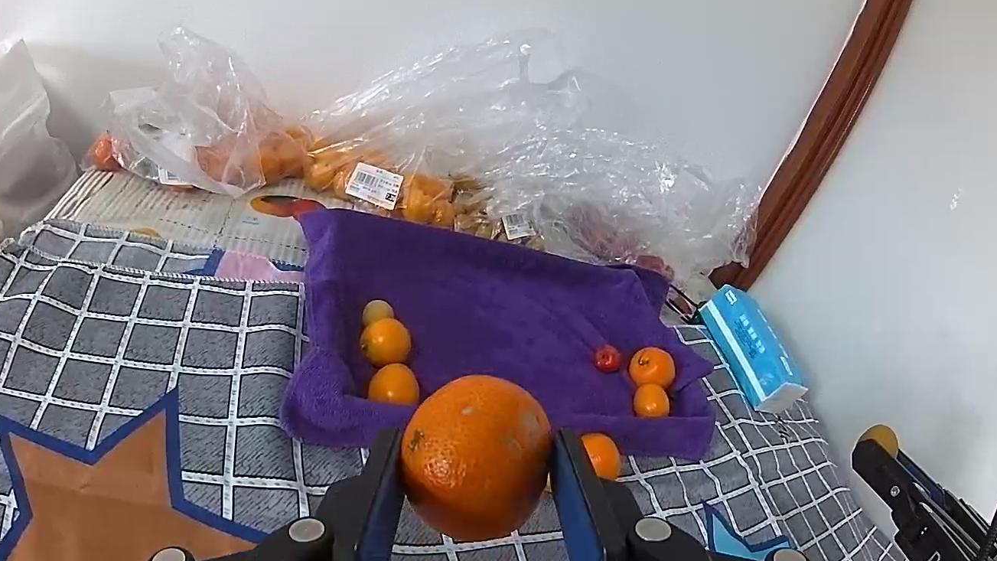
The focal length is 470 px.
**Question:** Using the wrist camera's axes, express the position of the big orange @ (475, 444) relative to the purple towel @ (500, 309) as left/right, up/down and forward/back distances. I need it in cm.
**Answer:** 2.2 cm left, 3.6 cm down, 32.4 cm back.

**Question:** Considering only width, is the big orange @ (475, 444) too wide to pass between fingers opened to 6 cm?
**Answer:** No.

